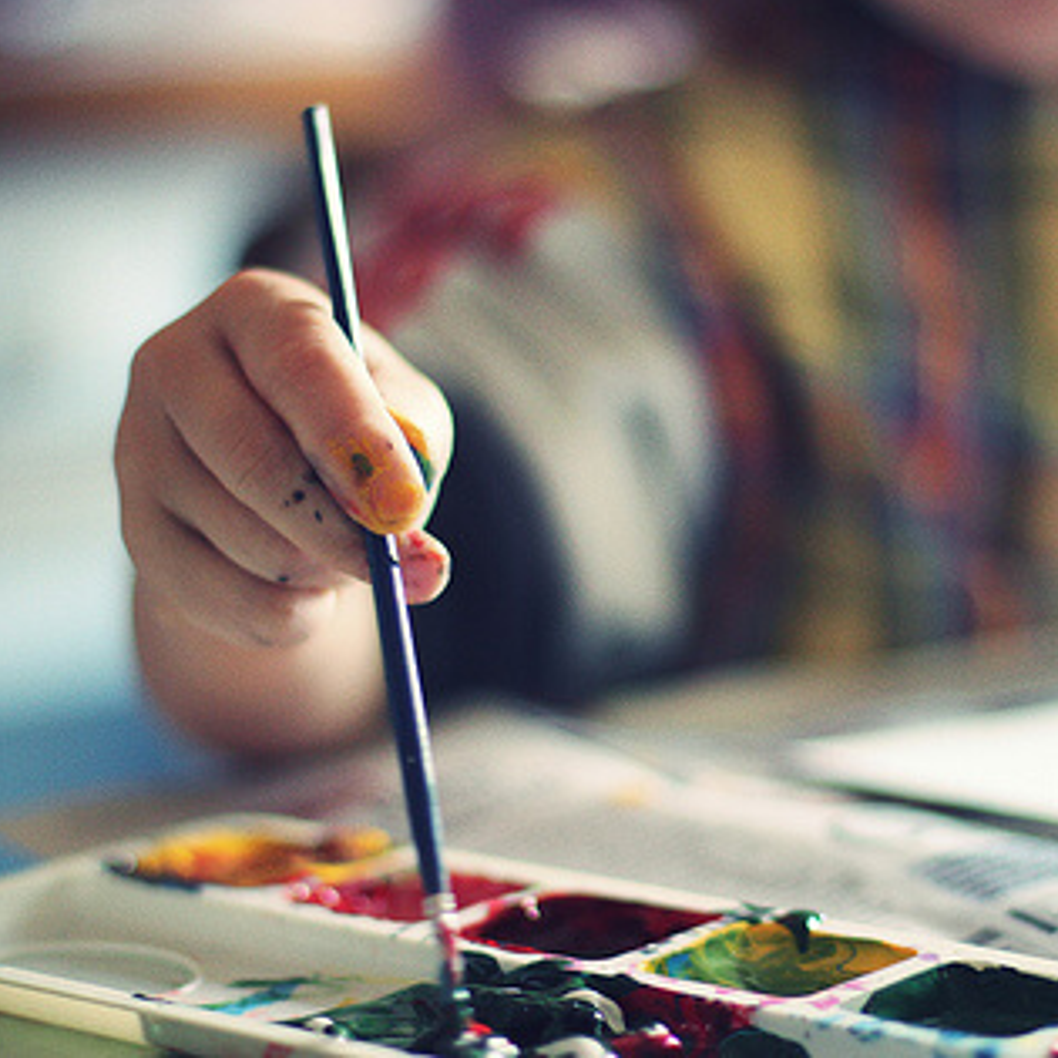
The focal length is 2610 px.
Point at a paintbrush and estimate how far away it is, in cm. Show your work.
Position in the image: (391, 589)
Edges: (317, 105), (458, 1026)
Size in pixels = sqrt((458 - 317)^2 + (1026 - 105)^2) = 932 px
Actual size ≈ 14.5 cm
Distance from the camera = focal length * actual size / size in pixels = 2610 * 14.5 / 932 = 40.6 cm
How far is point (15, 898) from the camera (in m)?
0.469
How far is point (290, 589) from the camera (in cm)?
43.5
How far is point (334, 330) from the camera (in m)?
0.421
